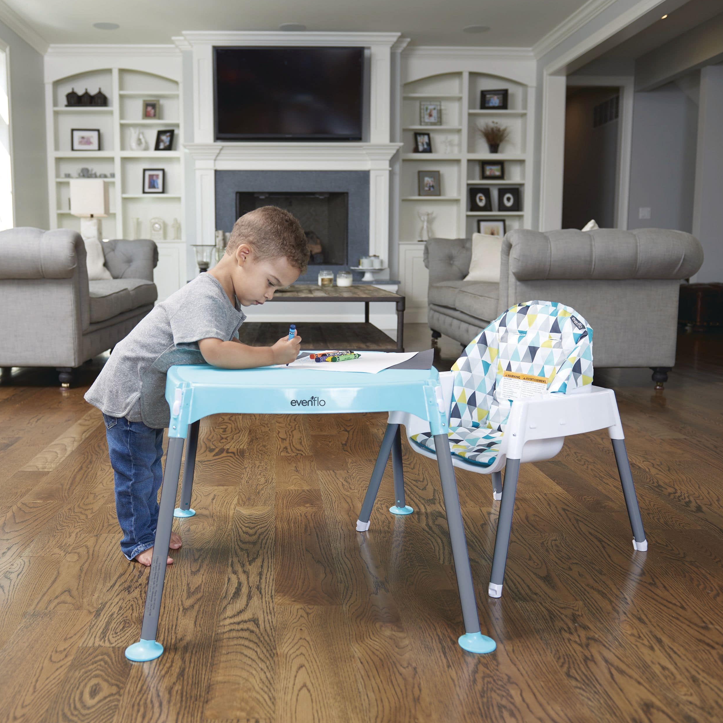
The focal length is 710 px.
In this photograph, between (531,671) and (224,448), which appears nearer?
(531,671)

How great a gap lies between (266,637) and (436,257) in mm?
4206

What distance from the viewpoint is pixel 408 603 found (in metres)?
1.28

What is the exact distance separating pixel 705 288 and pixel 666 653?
542 cm

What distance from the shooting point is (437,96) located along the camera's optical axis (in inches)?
255

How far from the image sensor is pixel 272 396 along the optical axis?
1063 millimetres

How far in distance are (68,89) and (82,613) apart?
652 centimetres

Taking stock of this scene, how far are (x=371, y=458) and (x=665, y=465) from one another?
0.90 metres

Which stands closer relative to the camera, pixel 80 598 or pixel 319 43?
pixel 80 598

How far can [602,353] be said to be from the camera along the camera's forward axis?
324cm

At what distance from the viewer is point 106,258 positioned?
467 centimetres

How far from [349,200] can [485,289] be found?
301 centimetres

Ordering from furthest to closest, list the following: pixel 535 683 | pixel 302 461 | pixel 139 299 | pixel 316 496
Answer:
pixel 139 299
pixel 302 461
pixel 316 496
pixel 535 683

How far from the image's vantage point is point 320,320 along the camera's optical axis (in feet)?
21.2

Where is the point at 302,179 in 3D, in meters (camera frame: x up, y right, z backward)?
(1.63, -0.53, -6.42)

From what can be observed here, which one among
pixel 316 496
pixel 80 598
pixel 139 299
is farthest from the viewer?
pixel 139 299

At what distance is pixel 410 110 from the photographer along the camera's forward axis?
6718 mm

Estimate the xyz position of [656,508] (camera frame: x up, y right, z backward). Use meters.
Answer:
(-0.37, 0.74, -1.79)

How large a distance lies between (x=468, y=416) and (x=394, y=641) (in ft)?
2.17

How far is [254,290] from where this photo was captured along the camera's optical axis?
1.27 metres

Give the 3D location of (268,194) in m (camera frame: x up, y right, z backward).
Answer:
(1.53, -0.86, -6.56)

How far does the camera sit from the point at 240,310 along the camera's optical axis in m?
1.35

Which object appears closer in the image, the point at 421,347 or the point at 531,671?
the point at 531,671
